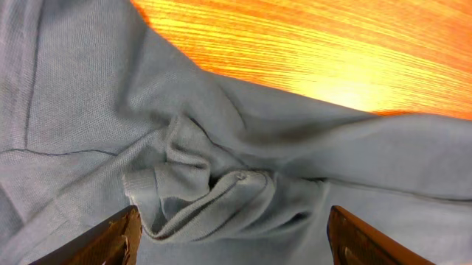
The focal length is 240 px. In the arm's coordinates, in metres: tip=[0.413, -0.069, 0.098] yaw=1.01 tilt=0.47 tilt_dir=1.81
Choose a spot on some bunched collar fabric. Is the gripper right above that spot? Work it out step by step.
Bunched collar fabric: at (200, 192)
Where the gripper would land: (191, 157)
Offset right in the image ~ 0.006 m
Offset up in the image ~ -0.029 m
Image right, in the arm's axes = (cos(yaw), sin(yaw)) = (cos(1.01), sin(1.01)) = (0.532, 0.847)
Image up, in the arm's axes = (-sin(yaw), cos(yaw)) = (-0.847, 0.532)
Move = offset right * image right + offset up * image up = 0.006 * (0.532, 0.847) + (-0.029) * (-0.847, 0.532) = (0.028, -0.010) m
New position = tip + move = (0.413, -0.069) + (0.028, -0.010) = (0.441, -0.079) m
Distance to move = sqrt(0.028**2 + (-0.010)**2) = 0.030 m
Lined up (within 0.02 m)? 0.030 >= 0.02, so no
